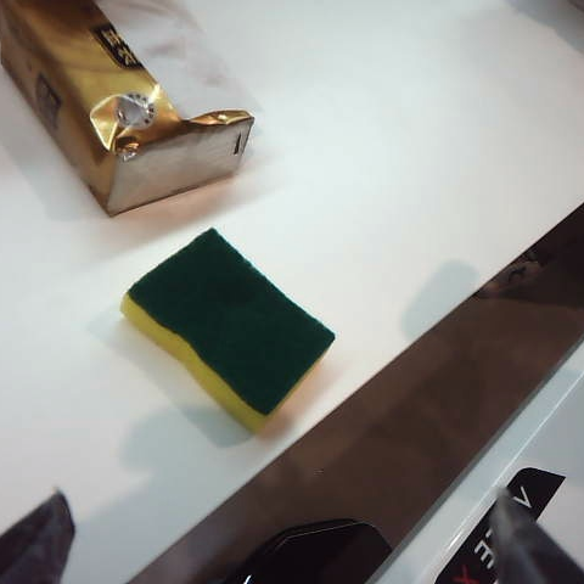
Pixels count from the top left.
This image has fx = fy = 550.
From the image, estimate how long the sponge located at x=206, y=304 really is.

4.0 inches.

Jaw opening for the sponge located at x=206, y=304?

2.7 inches.

